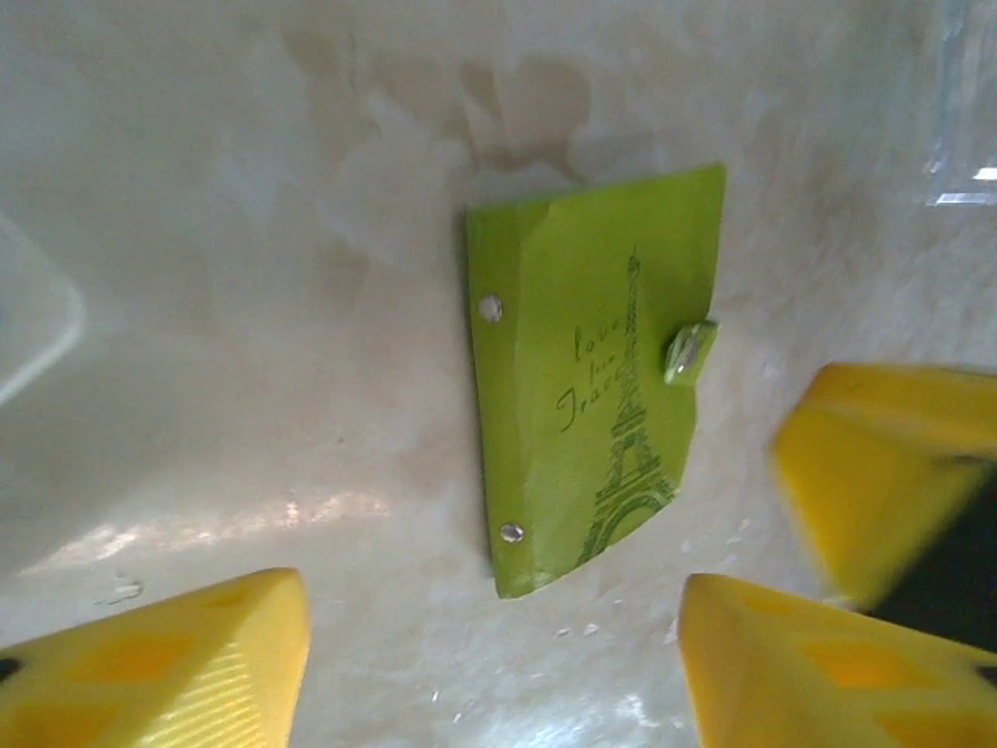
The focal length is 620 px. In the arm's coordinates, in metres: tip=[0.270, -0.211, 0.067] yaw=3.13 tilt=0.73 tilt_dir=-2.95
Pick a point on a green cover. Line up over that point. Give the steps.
Green cover: pixel (586, 281)
Where the gripper would land: (332, 480)
Offset right in the image ≈ 0.060 m
Offset up in the image ≈ 0.039 m
Image right, in the arm's axes = (cos(yaw), sin(yaw)) = (cos(3.13), sin(3.13)) = (-1.000, 0.012)
Image up, in the arm's axes = (-sin(yaw), cos(yaw)) = (-0.012, -1.000)
Move = offset right · image right + offset up · image up = 0.060 · (-1.000, 0.012) + 0.039 · (-0.012, -1.000) = (-0.060, -0.038) m
Target = tip + move = (0.270, -0.211) + (-0.060, -0.038) = (0.210, -0.249) m
Distance to move = √((-0.060)² + (-0.038)²) = 0.071 m
Lined up to begin with (within 0.02 m)? 0.071 ≥ 0.02, so no
